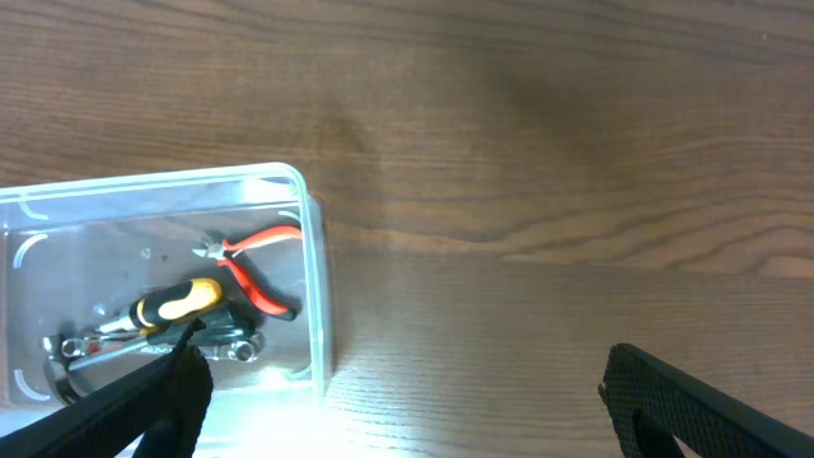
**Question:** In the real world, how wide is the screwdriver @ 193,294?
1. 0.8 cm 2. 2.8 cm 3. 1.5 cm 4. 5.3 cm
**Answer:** 2.

